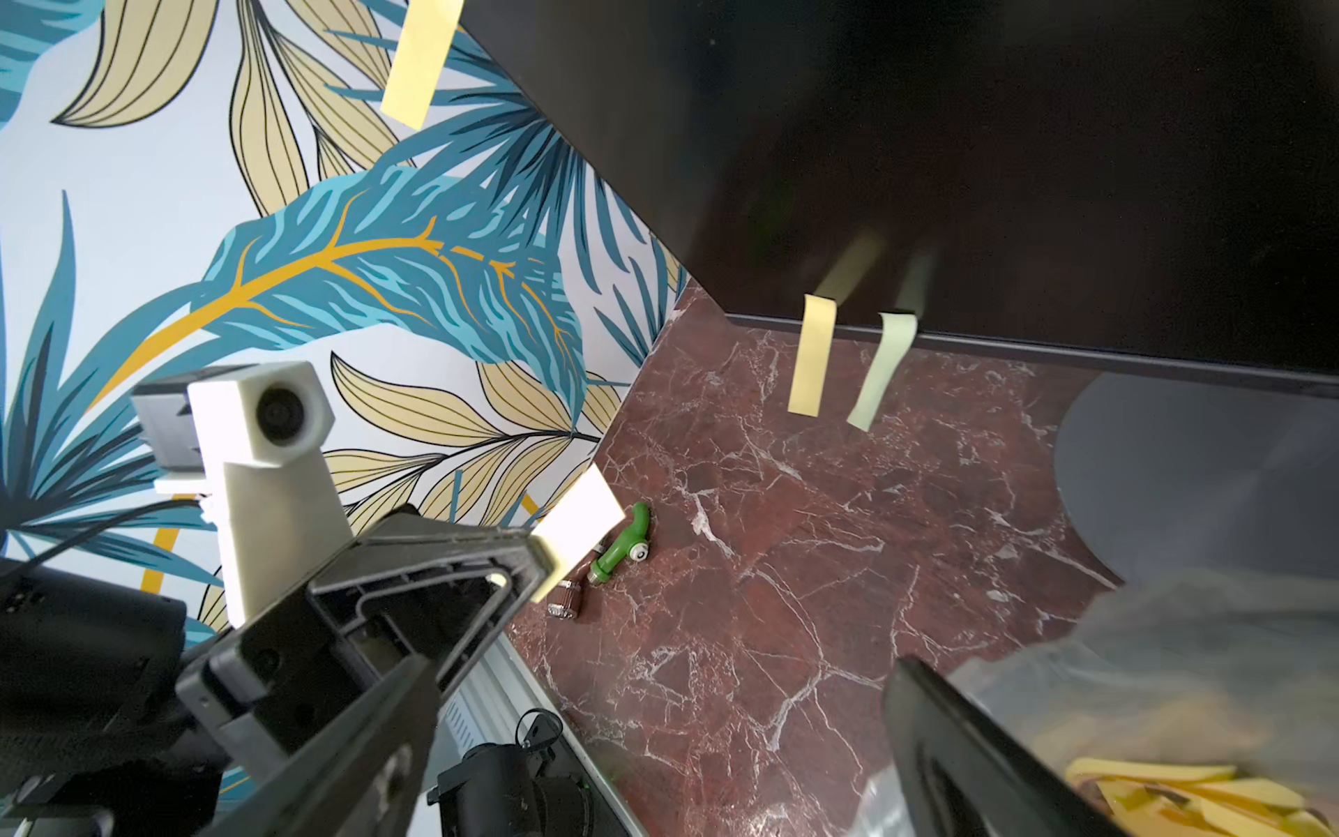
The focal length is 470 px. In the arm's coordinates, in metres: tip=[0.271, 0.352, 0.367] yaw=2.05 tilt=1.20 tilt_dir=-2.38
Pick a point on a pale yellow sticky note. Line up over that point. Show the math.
Pale yellow sticky note: at (415, 44)
Spot straight below the gripper: (953, 760)
Offset right in the picture ≈ -0.079 m
Offset up in the picture ≈ 0.241 m
Picture right, in the arm's axes = (cos(yaw), sin(yaw)) = (cos(2.05), sin(2.05)) = (-0.461, 0.887)
Picture up, in the arm's axes = (-sin(yaw), cos(yaw)) = (-0.887, -0.461)
Move = offset right × picture right + offset up × picture up = -0.079 × (-0.461, 0.887) + 0.241 × (-0.887, -0.461) = (-0.177, -0.181) m
Goal = tip + move = (0.271, 0.352) + (-0.177, -0.181) = (0.094, 0.171) m
Distance to move = √((-0.177)² + (-0.181)²) = 0.253 m
Lined up to begin with (within 0.02 m)? 0.253 ≥ 0.02, so no
